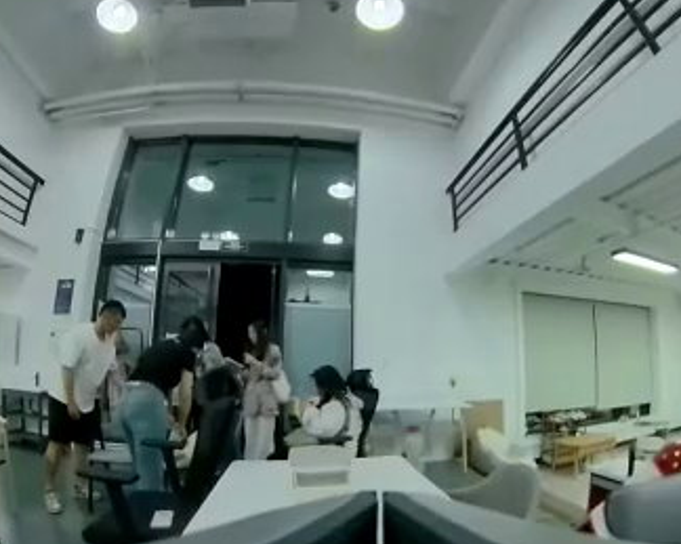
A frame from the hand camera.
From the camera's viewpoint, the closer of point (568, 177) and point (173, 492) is point (173, 492).
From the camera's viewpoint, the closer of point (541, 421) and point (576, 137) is point (576, 137).
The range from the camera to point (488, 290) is 4.0 m.
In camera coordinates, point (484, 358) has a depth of 3.8 m.
